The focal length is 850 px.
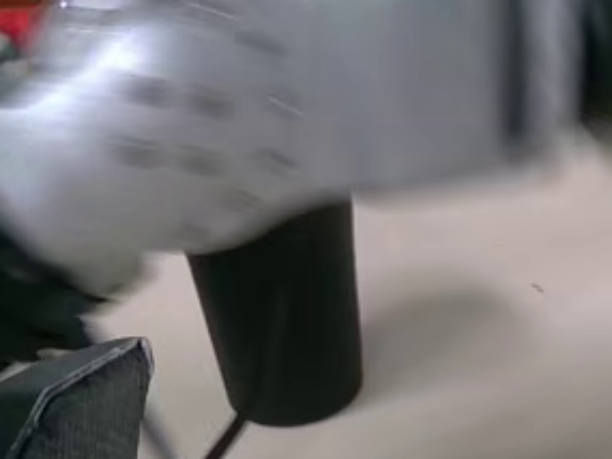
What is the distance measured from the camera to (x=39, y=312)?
0.197 metres

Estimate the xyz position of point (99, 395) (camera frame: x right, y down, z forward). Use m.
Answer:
(-0.021, 0.017, 0.087)

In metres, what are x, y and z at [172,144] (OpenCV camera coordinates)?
(-0.027, -0.017, 0.179)

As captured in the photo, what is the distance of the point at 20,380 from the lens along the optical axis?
0.081m

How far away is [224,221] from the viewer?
19.5cm

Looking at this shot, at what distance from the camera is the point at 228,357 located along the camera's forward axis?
34.2 centimetres

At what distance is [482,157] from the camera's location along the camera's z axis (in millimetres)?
199

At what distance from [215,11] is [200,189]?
0.037 m

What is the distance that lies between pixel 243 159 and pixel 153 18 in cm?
3.3

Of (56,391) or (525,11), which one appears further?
(525,11)

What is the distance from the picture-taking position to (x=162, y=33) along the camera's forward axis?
173 millimetres

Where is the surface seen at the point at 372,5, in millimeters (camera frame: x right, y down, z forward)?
(14, -46, 181)

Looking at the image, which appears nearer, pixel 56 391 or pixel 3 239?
pixel 56 391

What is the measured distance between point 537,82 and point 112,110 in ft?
0.309

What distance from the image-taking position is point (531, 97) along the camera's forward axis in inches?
7.69

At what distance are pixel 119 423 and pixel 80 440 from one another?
12 mm

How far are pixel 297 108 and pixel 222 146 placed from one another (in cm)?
1.8

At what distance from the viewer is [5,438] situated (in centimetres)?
7.0

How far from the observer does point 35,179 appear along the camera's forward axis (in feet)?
0.593

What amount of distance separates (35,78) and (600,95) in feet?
0.424
